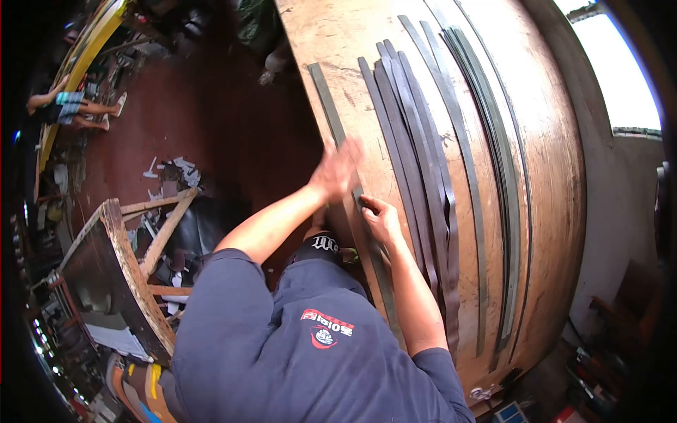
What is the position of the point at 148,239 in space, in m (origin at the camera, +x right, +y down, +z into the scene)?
(-1.757, 0.203, 1.379)

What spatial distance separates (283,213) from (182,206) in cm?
104.2

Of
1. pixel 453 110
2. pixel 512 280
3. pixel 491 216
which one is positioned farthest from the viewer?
pixel 512 280

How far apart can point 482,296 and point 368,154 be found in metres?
0.653

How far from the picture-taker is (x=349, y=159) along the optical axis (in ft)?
1.563

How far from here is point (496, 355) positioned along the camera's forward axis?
2.670 ft

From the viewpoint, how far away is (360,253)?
584 mm

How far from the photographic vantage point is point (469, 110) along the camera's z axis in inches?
20.15

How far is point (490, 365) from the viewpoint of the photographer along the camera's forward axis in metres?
0.843

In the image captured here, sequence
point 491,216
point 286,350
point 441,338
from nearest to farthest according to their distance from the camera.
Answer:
point 286,350 < point 441,338 < point 491,216

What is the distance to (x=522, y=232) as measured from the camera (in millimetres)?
633

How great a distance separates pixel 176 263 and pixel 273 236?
4.378 feet

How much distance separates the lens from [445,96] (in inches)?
19.59

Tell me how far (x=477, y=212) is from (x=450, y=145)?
22.6 cm

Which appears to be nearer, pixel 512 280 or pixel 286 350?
pixel 286 350

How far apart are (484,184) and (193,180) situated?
1710mm

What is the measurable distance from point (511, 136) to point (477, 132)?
0.580 feet

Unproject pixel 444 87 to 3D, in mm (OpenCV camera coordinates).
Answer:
(293, -370, 489)

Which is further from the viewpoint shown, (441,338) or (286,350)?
(441,338)

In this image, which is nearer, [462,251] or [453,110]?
[453,110]

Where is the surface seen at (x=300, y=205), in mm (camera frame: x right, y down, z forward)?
(-85, -24, 445)

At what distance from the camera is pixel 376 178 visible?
539mm

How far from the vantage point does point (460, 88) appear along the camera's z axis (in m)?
0.496
